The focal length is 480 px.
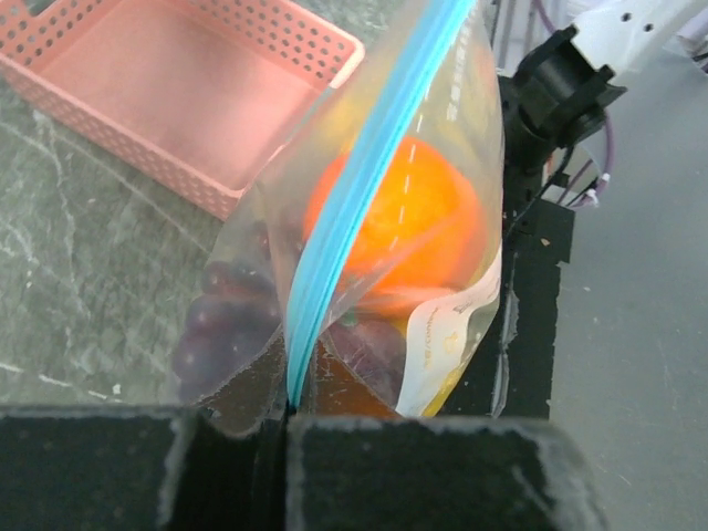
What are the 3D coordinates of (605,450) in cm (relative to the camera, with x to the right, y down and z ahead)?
(23.1, 17.0, 44.8)

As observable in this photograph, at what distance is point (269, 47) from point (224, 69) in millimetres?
55

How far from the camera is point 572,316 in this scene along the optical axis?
491mm

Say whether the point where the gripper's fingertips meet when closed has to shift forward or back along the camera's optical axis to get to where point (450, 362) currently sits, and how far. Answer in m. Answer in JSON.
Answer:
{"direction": "forward", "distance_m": 0.030}

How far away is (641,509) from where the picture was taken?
17.18 inches

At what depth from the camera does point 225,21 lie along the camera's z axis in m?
0.51

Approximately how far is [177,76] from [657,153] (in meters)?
0.57

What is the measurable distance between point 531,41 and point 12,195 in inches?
24.45

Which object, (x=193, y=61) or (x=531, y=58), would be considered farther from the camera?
(x=193, y=61)

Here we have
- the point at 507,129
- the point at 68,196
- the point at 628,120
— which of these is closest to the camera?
the point at 68,196

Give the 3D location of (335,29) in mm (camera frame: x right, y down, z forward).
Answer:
(-18, -226, 457)

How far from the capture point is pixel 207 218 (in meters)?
0.45

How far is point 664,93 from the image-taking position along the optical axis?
2.102ft

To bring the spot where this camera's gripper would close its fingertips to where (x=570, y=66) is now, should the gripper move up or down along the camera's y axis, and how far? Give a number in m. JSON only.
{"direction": "up", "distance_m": 0.188}

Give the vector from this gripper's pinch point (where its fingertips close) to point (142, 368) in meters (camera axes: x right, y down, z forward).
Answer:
(-0.164, 0.069, 0.243)

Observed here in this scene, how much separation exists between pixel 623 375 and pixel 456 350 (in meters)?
0.38

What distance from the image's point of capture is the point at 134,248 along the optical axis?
16.78 inches

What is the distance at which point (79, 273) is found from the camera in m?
0.41

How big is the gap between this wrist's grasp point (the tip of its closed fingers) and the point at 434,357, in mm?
52

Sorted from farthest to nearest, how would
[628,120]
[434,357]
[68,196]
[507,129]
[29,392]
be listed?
[628,120] → [507,129] → [68,196] → [29,392] → [434,357]

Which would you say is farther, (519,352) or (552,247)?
(552,247)

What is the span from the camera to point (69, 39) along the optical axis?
476mm

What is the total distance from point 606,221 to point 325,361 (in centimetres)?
53.0

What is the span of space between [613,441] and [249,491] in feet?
1.62

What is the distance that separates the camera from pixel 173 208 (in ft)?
1.47

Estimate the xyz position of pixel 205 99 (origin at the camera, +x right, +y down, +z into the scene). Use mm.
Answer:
(-157, -176, 496)
